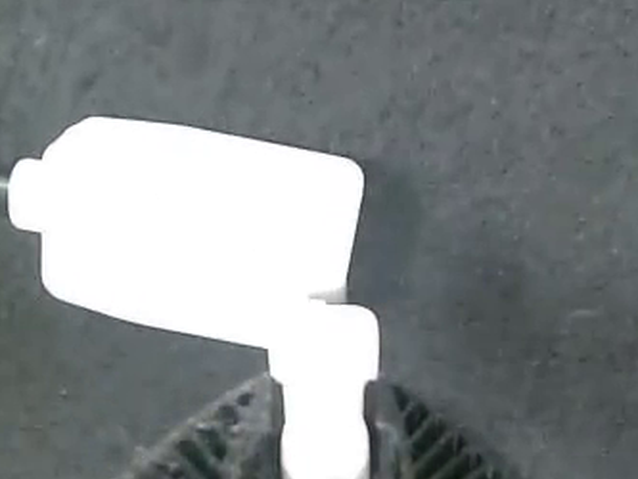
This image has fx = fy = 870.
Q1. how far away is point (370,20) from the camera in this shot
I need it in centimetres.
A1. Close to 13.8 centimetres.

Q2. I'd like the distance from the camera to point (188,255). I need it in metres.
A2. 0.137 metres.

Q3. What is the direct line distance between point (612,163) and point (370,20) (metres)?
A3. Roughly 0.046 metres.

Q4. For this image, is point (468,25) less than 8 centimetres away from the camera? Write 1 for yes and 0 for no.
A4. 0

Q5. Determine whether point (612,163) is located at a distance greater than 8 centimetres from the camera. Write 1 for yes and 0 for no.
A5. 1

